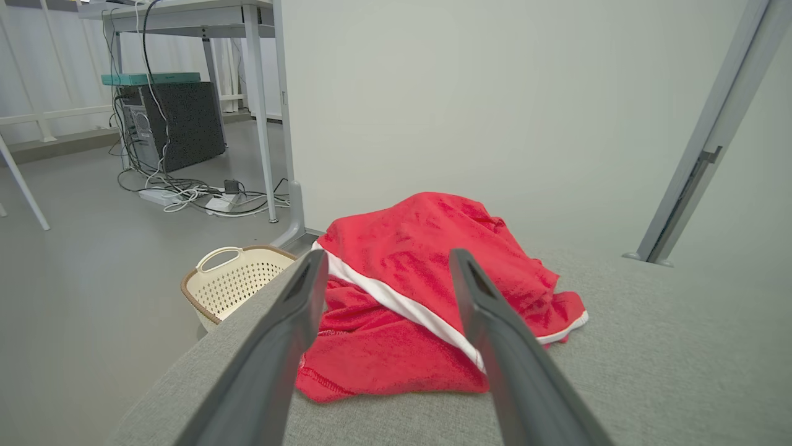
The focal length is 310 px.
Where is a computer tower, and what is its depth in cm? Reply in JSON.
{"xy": [188, 103], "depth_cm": 148.3}
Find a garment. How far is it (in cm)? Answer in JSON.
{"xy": [391, 347], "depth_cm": 21.7}
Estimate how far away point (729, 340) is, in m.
0.268
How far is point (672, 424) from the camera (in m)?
0.197
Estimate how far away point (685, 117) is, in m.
0.563
